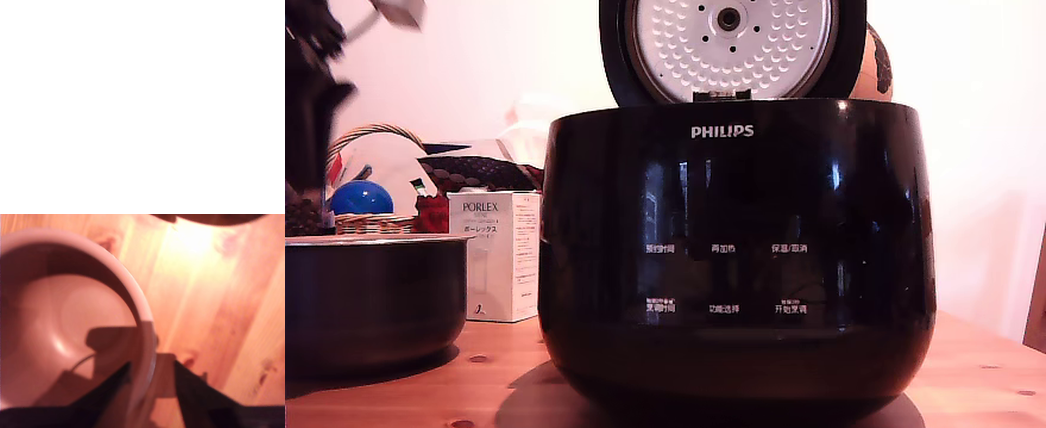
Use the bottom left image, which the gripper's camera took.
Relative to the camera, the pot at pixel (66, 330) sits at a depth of 26.9 cm.
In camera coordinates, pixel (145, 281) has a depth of 26.0 cm.
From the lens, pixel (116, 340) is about 26.7 cm away.
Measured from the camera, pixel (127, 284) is 16.3 cm away.
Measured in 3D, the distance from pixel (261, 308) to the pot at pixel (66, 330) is 25.1 cm.
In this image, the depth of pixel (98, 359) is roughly 27.0 cm.
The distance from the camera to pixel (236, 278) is 25.0 cm.
